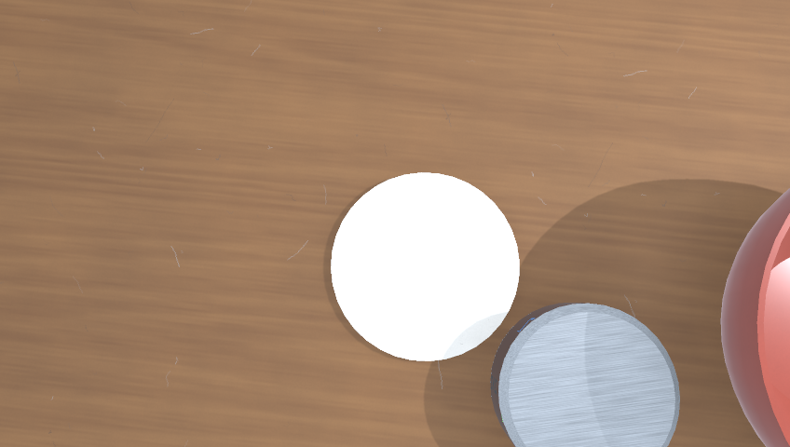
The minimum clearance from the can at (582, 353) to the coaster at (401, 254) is 0.6 centimeters.
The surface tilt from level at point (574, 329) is 0 degrees.
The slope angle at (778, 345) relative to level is 0 degrees.
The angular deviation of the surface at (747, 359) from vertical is 3 degrees.
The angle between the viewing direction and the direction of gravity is 7 degrees.
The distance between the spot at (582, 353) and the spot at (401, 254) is 10.2 centimeters.
